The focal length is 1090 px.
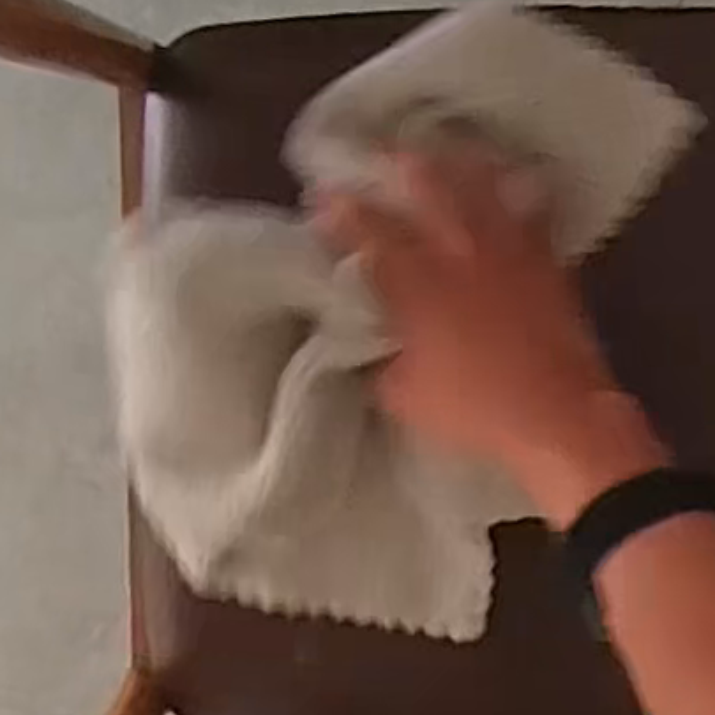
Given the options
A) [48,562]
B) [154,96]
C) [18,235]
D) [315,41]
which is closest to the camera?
[154,96]

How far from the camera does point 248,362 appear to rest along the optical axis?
476 millimetres

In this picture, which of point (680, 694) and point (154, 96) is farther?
point (154, 96)

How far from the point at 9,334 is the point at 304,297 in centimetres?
60.7

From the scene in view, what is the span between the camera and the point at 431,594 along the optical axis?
55.5cm

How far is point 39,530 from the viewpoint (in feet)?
3.460

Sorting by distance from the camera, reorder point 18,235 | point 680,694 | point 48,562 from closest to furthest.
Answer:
point 680,694 → point 18,235 → point 48,562

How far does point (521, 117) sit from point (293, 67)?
0.165m

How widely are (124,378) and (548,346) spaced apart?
0.195 m

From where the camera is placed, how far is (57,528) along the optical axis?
105.9cm

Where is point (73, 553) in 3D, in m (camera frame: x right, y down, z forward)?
(-0.271, 0.186, 1.070)

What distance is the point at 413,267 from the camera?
1.547ft

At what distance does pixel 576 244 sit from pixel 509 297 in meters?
0.056

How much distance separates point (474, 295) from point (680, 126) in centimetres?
13.1

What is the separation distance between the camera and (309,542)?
1.776 ft

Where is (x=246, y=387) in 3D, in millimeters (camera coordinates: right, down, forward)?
(-49, 13, 484)

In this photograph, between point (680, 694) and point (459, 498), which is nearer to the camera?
point (680, 694)

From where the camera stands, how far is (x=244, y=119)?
599 millimetres

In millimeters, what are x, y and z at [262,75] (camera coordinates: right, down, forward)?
(-53, -156, 598)

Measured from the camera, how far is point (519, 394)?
0.479 meters

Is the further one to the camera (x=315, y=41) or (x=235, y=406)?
(x=315, y=41)

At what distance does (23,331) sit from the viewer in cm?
100.0

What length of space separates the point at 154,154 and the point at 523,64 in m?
0.193
